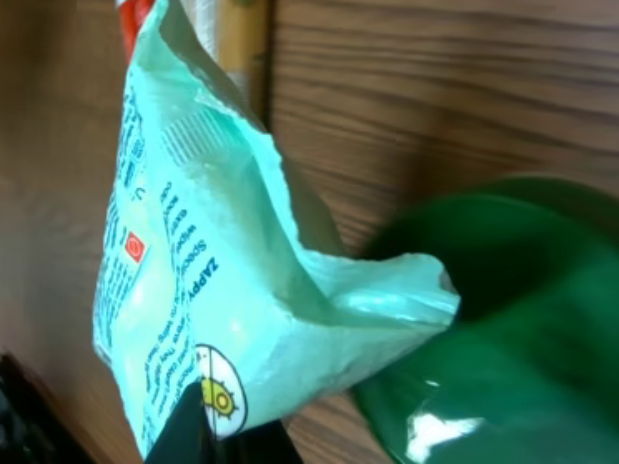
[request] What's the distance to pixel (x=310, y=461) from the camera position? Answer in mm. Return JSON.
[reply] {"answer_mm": 261}
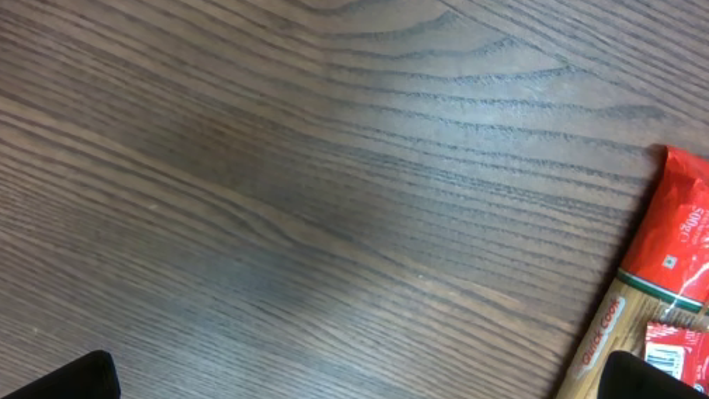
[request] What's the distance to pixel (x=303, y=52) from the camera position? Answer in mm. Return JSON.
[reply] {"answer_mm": 224}
